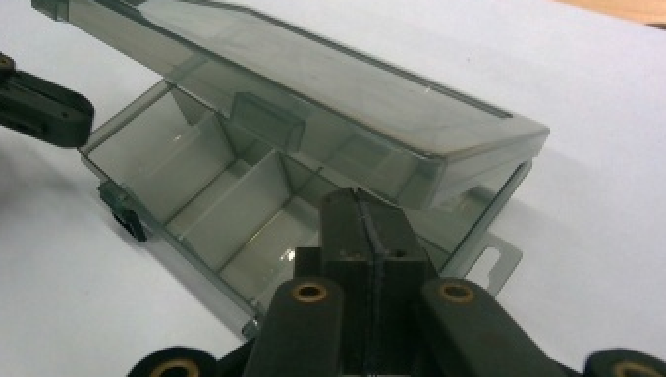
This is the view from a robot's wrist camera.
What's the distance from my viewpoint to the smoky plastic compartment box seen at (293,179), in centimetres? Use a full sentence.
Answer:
The smoky plastic compartment box seen at (293,179) has a depth from the camera of 22.6 cm.
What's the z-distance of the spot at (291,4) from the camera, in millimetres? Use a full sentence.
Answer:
In this image, the depth of the spot at (291,4) is roughly 355 mm.
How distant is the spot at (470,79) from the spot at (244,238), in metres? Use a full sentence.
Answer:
A string stretched from the spot at (244,238) to the spot at (470,79) would measure 0.174 m.
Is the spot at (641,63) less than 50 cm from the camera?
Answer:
Yes.
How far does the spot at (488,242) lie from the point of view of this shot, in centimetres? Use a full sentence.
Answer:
The camera sees the spot at (488,242) at a depth of 17.3 cm.
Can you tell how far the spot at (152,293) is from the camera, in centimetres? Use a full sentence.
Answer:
The depth of the spot at (152,293) is 21.7 cm.
